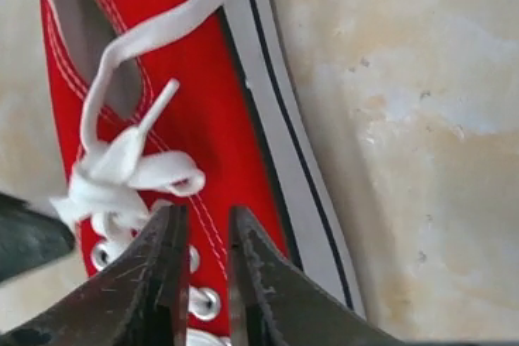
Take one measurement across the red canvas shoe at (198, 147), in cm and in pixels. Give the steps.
Real size ≈ 7.5 cm
Endpoints: (70, 184), (299, 119)
Size in pixels = sqrt((299 - 70)^2 + (184 - 119)^2) = 238 px
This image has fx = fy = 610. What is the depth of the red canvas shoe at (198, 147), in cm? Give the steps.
Depth = focal length * real size / size in pixels = 610 * 7.5 / 238 = 19.2 cm
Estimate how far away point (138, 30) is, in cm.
18.1
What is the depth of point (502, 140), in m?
0.163
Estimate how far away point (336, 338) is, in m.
0.073
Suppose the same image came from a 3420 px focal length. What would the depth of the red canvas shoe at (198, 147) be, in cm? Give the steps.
Depth = focal length * real size / size in pixels = 3420 * 7.5 / 238 = 107.8 cm
